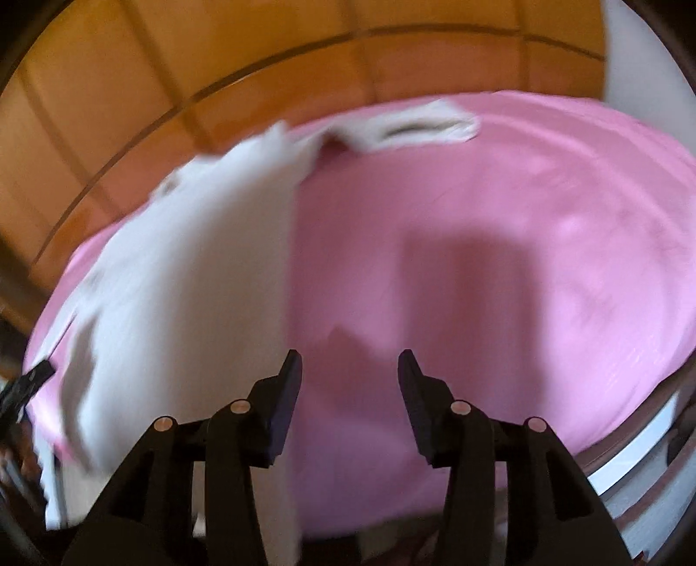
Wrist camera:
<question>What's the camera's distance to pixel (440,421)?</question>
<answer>7.1 cm.</answer>
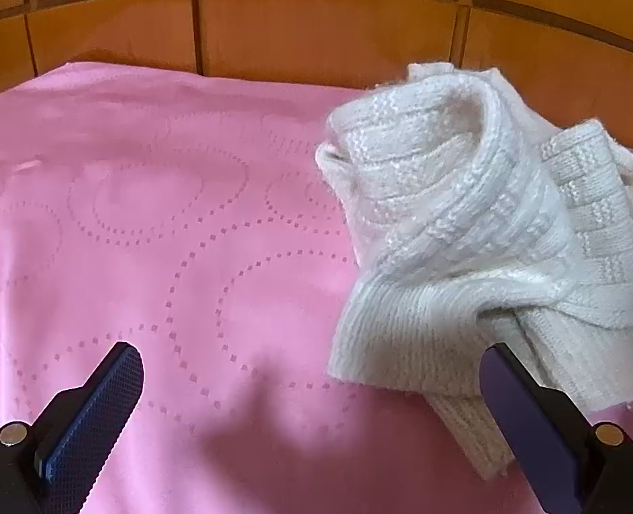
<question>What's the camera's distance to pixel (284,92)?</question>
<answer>53.6 cm.</answer>
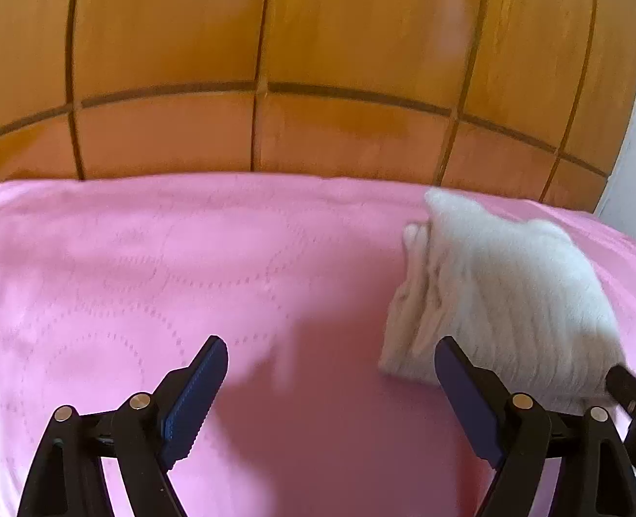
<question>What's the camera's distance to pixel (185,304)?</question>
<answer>25.6 cm.</answer>
